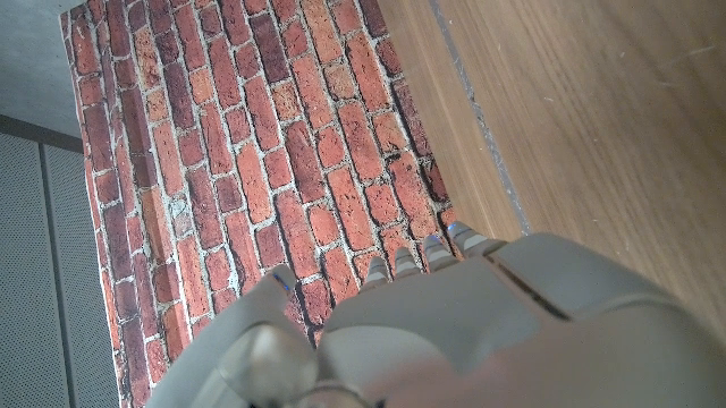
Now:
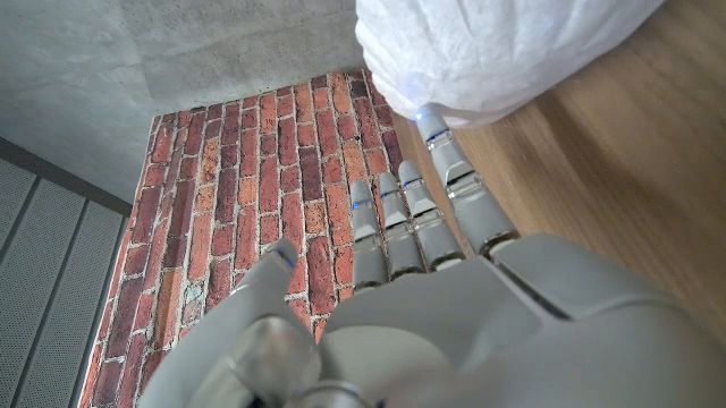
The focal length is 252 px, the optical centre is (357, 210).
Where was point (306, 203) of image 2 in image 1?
[273, 86]
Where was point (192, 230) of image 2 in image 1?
[154, 144]
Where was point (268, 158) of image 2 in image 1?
[214, 39]
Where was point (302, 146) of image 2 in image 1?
[252, 15]
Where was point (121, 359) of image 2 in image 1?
[131, 279]
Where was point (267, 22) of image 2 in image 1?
out of view
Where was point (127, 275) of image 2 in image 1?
[104, 204]
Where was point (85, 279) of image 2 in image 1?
[78, 224]
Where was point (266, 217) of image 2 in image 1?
[231, 112]
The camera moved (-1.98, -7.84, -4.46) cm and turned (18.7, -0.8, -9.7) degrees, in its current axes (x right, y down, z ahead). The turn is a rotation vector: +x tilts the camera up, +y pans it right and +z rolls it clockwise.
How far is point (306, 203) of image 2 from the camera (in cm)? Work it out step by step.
Match in image 1: (273, 86)
Lens distortion: small, but non-square pixels can throw off triangulation
Depth ≈ 74.5 cm
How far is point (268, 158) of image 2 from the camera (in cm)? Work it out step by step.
Match in image 1: (214, 39)
Lens distortion: small, but non-square pixels can throw off triangulation
Depth ≈ 83.9 cm
